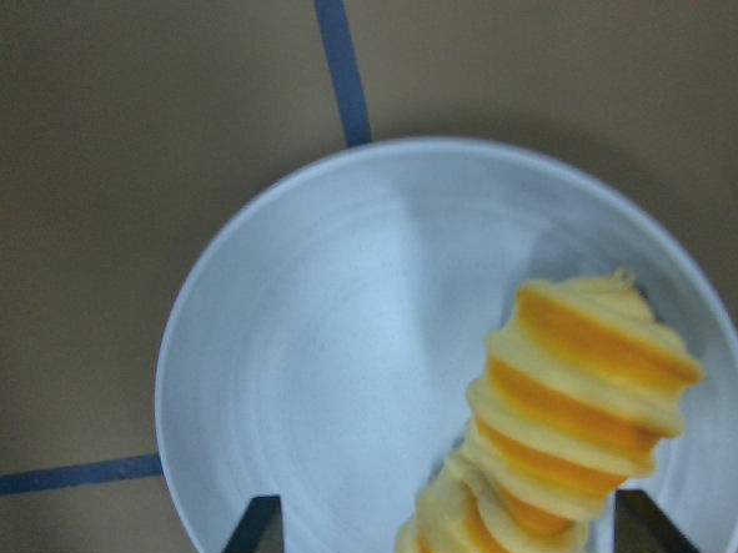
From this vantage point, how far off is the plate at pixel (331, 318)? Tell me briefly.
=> Roughly 217 millimeters from the viewpoint.
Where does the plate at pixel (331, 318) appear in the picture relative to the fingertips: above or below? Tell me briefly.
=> In the picture, the plate at pixel (331, 318) is above the fingertips.
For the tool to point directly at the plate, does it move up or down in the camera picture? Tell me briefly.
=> Up, toward the plate.
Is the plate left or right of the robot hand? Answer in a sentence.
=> For the plate, it's left.
